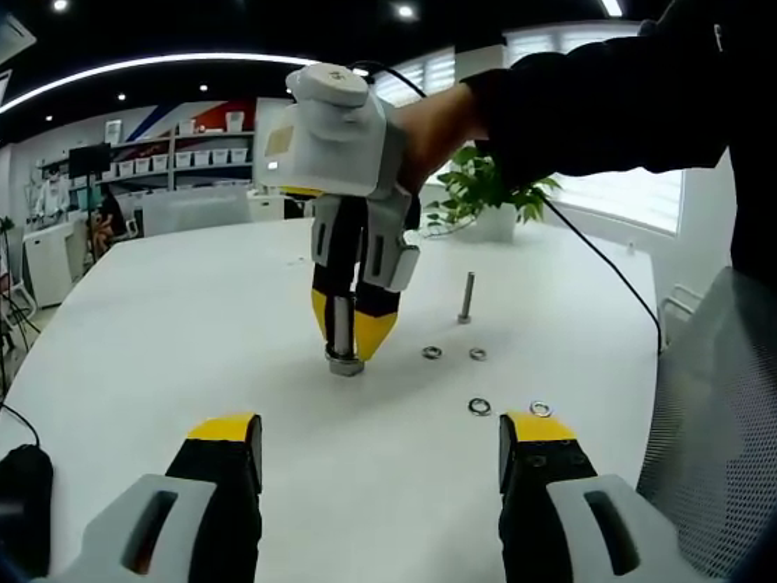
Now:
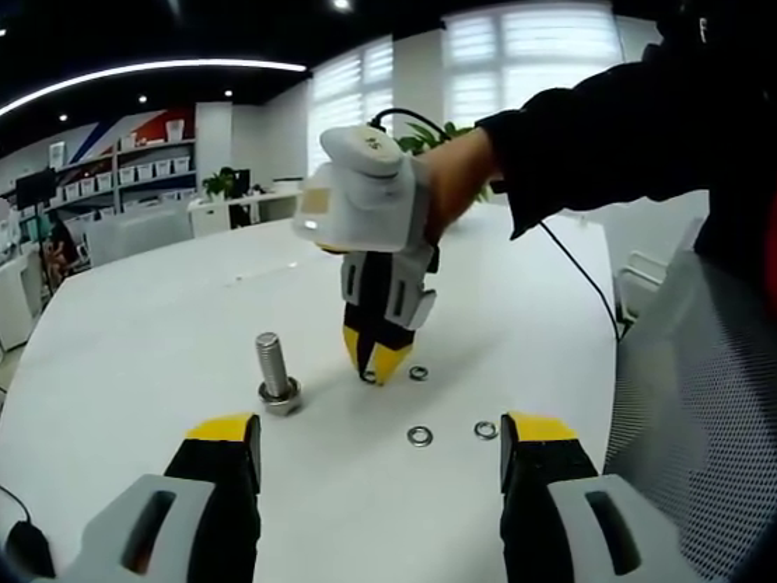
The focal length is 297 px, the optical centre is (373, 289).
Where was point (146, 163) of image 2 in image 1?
[203, 150]
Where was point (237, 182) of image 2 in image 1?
hidden
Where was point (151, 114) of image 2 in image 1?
[212, 103]
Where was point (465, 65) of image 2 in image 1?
hidden
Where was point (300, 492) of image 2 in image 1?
[345, 449]
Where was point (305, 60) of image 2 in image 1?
[368, 66]
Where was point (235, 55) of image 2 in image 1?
[298, 54]
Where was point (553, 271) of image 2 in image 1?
[600, 287]
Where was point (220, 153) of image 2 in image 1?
hidden
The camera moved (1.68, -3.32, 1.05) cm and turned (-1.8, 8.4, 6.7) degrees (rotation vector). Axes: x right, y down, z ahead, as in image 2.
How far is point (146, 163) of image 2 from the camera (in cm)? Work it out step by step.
In image 1: (203, 150)
Lens distortion: too large to triangulate
Depth ≈ 358.8 cm
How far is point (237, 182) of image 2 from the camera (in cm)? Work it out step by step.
In image 1: hidden, so can't triangulate
Depth ≈ 315.3 cm
